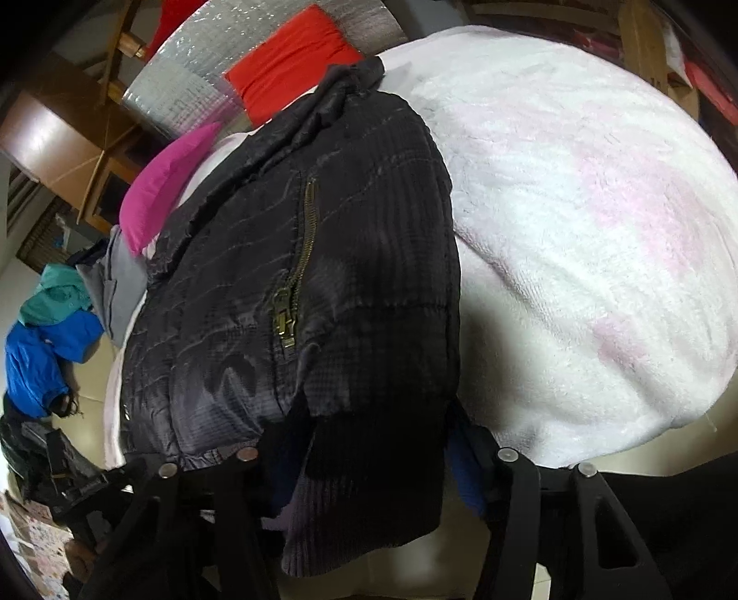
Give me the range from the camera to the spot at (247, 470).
approx. 6.7 cm
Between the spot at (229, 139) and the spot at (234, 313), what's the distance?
approx. 74.8 cm
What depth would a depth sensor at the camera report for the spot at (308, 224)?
approx. 17.2 cm
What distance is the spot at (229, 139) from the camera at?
approx. 59.9 cm
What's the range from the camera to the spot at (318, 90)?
approx. 21.7 cm
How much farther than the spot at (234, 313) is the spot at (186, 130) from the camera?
approx. 58.6 cm
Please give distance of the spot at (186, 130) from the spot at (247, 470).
approx. 129.4 cm
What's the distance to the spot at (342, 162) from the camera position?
approx. 17.3 cm
